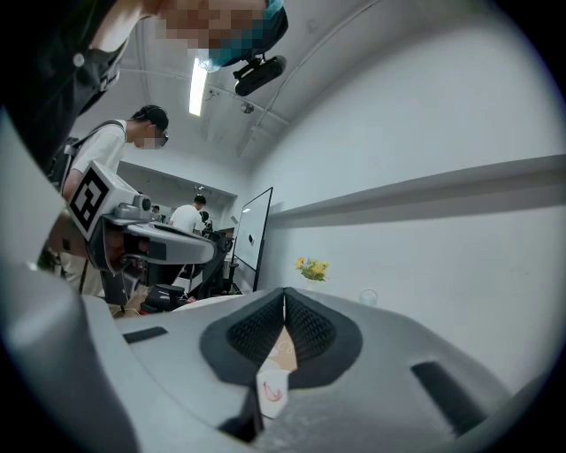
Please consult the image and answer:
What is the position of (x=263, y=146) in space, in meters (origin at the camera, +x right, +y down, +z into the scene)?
(-0.451, -1.676, 2.627)

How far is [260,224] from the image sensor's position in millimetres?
1420

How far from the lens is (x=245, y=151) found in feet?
9.40

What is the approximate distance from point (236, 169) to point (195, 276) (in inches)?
103.99

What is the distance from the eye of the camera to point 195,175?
8.325 ft

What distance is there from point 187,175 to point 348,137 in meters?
3.08

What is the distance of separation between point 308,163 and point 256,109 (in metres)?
1.57

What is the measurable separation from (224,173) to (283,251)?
2.50 metres

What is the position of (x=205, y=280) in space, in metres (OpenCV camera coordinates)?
(-0.729, 0.516, 1.071)

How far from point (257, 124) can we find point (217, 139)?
137.5cm

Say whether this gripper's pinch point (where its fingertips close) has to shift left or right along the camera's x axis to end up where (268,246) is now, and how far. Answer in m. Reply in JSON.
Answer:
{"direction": "left", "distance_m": 0.226}

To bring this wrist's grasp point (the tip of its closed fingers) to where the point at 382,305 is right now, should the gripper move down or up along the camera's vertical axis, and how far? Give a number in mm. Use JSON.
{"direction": "down", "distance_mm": 392}

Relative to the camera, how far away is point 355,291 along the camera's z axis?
2.376ft

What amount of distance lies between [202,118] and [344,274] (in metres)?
3.55

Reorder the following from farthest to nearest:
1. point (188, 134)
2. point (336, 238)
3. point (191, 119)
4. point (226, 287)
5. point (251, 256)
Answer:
1. point (188, 134)
2. point (191, 119)
3. point (226, 287)
4. point (251, 256)
5. point (336, 238)

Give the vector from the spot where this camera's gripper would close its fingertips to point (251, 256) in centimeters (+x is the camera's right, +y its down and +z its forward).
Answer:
(-36.4, 30.5, 133.3)

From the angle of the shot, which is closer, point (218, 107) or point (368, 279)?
point (368, 279)

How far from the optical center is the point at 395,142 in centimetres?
52.8

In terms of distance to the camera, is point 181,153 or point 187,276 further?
point 181,153

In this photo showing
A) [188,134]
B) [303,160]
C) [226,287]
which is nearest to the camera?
[303,160]

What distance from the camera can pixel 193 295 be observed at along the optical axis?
1.04 metres

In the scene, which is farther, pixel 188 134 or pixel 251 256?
pixel 188 134

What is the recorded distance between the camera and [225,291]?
64.89 inches

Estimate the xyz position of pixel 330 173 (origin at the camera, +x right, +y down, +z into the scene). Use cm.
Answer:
(33.6, -37.2, 92.6)

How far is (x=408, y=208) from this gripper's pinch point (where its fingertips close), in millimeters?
819

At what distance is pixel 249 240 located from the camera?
1.53 meters

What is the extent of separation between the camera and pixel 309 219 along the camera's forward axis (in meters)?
1.25
